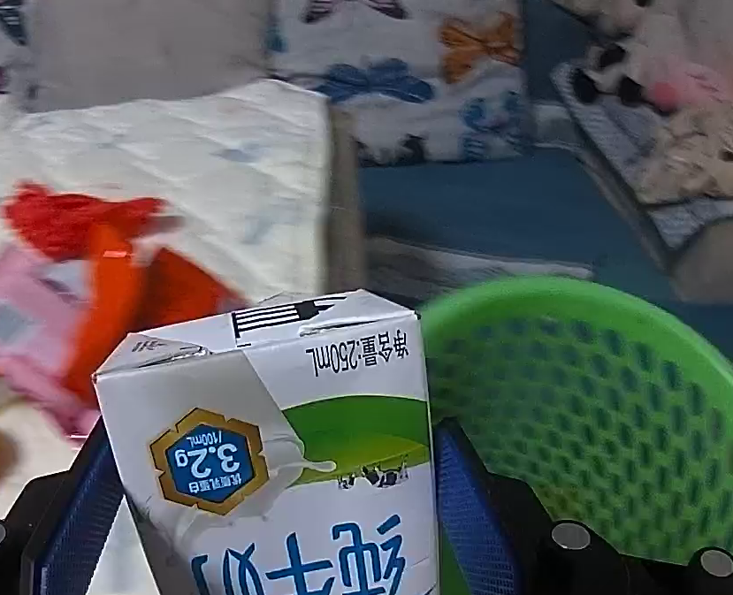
Q: How far is the milk carton at [292, 503] from where the picture was taken (cm)? No need to be exact. Just the number.
A: 10
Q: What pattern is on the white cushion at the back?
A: It has a print of colourful butterflies.
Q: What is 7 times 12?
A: 7 times 12 is 84.
Q: Could you estimate how far pixel [343, 63] is from the camera (cm)? No need to be exact. Just the number.
A: 107
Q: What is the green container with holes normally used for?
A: Holding or carrying items
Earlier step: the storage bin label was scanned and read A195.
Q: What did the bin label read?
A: The bin label read A195.
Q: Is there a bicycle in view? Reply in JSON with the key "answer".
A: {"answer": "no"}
